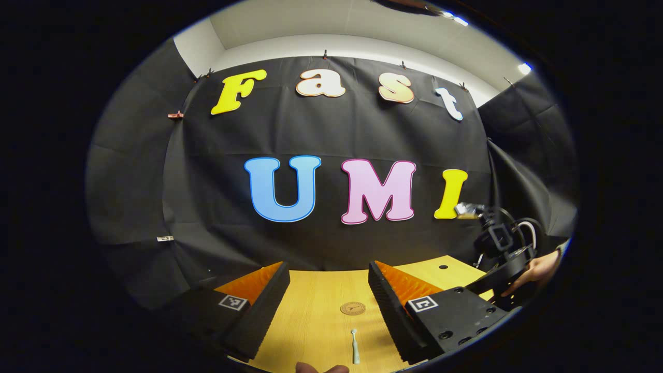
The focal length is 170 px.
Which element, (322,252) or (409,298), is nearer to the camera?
(409,298)

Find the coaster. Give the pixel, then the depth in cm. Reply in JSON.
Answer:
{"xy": [352, 308], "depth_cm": 45.4}

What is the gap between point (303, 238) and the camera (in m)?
0.732

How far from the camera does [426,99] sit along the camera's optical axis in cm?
66.9

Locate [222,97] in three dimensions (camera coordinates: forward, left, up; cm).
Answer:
(62.9, 59.6, 58.1)

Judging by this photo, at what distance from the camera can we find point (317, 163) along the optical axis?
0.681m

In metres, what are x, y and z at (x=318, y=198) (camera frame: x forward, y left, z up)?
(0.703, 0.050, -0.043)

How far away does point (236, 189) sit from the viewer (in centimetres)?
66.3

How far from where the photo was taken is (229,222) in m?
0.667

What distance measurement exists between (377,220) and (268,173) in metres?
0.542

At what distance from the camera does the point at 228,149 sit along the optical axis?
0.644 metres

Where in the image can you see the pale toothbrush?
(355,346)

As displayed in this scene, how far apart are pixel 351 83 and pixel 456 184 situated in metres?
0.818

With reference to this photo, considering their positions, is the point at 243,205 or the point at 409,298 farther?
the point at 243,205

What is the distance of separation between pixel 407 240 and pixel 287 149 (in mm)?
768

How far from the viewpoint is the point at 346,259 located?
771 mm

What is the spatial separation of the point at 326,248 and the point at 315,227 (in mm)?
137

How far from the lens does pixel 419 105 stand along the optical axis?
0.670m
